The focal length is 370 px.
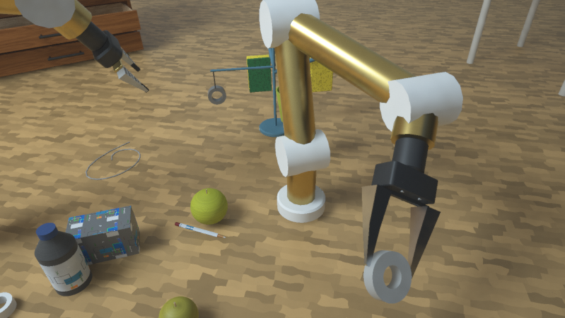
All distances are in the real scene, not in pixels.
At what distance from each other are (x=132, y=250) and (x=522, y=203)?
0.89 meters

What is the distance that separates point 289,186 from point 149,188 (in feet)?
1.23

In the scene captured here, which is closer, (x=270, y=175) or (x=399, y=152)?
(x=399, y=152)

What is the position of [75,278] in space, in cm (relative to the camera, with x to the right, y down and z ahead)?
(-37.9, 21.8, 68.1)

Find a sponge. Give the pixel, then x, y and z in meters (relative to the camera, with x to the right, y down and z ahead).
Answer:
(259, 76), at (-0.071, -0.257, 1.155)

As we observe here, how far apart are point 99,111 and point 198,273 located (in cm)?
82.5

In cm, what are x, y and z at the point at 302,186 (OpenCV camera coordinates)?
(4.3, 5.9, 80.4)

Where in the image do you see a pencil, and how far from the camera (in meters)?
[198,229], 0.816 meters

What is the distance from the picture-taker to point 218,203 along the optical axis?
0.80 m

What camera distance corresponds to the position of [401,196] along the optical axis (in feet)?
1.80

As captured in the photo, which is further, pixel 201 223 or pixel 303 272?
pixel 201 223

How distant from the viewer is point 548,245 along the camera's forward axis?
30.55 inches

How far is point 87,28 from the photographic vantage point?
2.230 ft

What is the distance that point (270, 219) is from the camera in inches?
33.47

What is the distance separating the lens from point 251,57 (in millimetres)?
1129

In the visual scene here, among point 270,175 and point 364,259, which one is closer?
point 364,259

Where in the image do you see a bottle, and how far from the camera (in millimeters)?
(62, 260), 647 millimeters

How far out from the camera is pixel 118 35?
167.6 cm

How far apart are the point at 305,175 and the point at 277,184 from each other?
0.18 metres

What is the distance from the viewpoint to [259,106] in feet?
4.27
